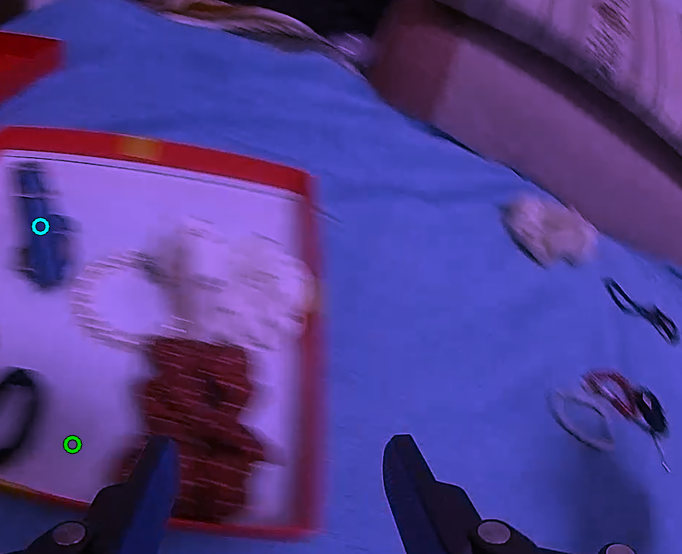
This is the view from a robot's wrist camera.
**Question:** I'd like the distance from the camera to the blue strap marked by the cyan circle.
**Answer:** 7.9 inches

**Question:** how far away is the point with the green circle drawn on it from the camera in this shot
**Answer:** 6.7 inches

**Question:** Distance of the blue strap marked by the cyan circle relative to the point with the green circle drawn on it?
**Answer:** 4.6 inches

